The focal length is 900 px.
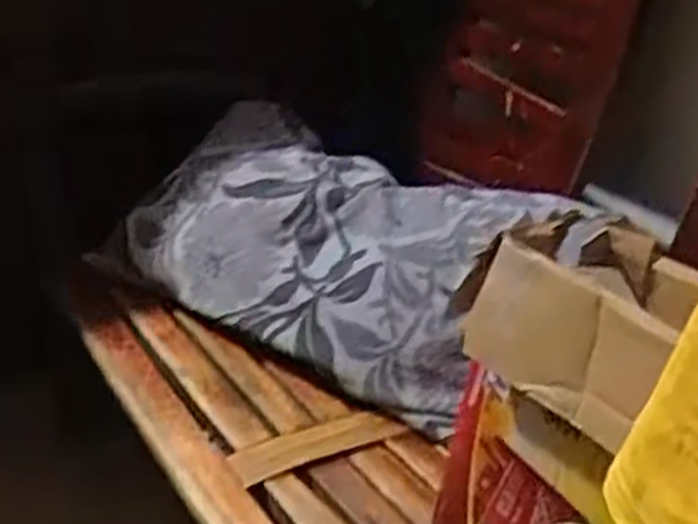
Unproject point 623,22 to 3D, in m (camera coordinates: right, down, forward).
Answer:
(0.299, -0.261, 0.965)

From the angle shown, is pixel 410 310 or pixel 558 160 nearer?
pixel 410 310

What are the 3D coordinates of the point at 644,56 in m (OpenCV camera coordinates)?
(0.326, -0.227, 0.978)

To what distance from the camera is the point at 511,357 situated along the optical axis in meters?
0.610

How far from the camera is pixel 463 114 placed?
117.6 centimetres

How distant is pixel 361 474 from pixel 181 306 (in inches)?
13.23

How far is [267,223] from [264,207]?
2.8 centimetres

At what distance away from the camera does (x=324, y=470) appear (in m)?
0.825

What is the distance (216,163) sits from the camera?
1.123m

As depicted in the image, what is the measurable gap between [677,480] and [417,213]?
73.5 cm

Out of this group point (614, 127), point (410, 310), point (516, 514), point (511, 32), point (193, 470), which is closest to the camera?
point (516, 514)

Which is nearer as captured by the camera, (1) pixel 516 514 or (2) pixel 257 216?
(1) pixel 516 514

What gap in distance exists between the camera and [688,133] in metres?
1.024

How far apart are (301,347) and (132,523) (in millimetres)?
338

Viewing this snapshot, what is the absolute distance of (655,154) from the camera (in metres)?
1.029

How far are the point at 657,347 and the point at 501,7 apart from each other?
705 millimetres

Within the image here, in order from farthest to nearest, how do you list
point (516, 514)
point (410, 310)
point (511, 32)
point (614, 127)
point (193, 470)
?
point (511, 32), point (614, 127), point (410, 310), point (193, 470), point (516, 514)

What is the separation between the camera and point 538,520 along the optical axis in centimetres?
64.4

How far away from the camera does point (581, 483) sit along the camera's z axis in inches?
24.53

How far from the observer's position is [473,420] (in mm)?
676

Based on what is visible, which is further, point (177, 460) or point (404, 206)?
point (404, 206)

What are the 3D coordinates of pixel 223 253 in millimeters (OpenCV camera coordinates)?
(-141, -10, 1012)

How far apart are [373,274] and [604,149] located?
315 mm
